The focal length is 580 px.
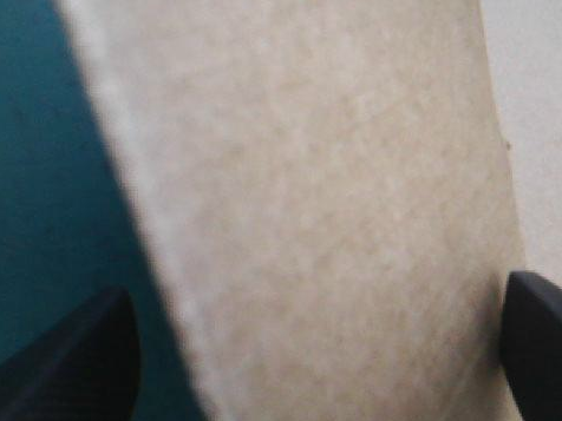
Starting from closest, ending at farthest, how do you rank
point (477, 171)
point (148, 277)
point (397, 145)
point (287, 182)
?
point (287, 182) < point (397, 145) < point (477, 171) < point (148, 277)

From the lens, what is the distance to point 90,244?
0.171 m

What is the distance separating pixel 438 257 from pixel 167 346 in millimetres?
102

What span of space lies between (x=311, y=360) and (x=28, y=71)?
12.3 centimetres

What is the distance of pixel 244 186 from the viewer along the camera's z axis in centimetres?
6.5

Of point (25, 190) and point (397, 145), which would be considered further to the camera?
point (25, 190)

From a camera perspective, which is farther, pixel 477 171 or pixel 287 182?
pixel 477 171

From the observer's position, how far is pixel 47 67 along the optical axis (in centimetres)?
15.7

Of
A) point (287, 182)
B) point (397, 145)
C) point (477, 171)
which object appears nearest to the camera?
point (287, 182)

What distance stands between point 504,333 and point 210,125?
8.5 cm

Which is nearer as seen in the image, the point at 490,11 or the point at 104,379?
the point at 104,379

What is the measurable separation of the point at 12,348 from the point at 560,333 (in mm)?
149

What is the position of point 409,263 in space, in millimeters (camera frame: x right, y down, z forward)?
(21, 9, 96)

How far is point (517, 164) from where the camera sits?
0.155 metres

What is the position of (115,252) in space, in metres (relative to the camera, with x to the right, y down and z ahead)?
(-0.047, 0.012, 0.172)

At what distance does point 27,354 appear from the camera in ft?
0.307

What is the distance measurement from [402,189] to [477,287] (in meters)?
0.039

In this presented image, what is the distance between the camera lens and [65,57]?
157 millimetres

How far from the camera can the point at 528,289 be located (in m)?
0.105

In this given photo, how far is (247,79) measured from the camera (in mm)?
67

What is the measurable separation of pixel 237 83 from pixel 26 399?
0.051 meters

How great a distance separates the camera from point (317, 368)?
0.074 meters

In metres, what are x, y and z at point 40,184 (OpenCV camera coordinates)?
(-0.066, -0.007, 0.166)
